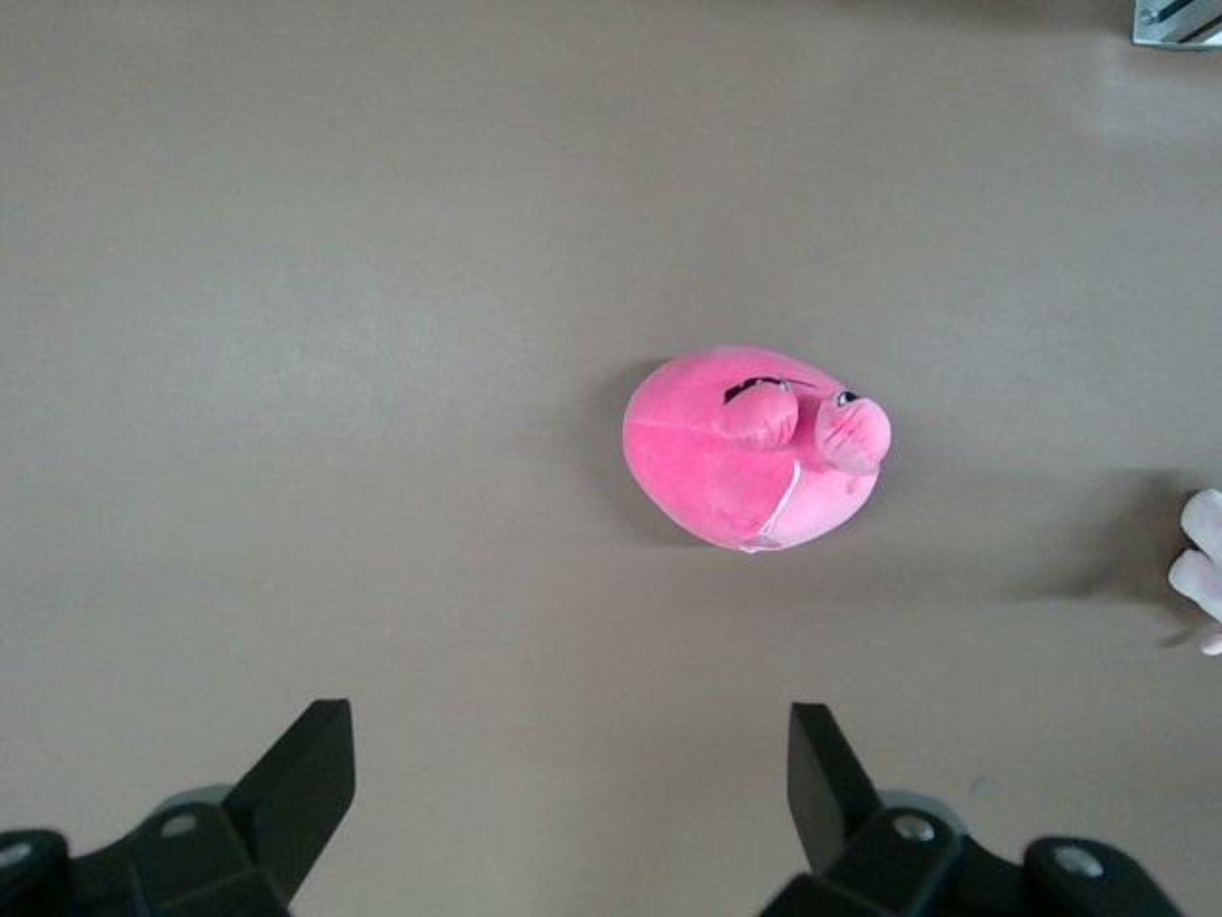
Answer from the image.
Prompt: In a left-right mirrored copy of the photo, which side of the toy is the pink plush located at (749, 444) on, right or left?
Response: right

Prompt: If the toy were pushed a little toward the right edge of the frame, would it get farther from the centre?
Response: yes

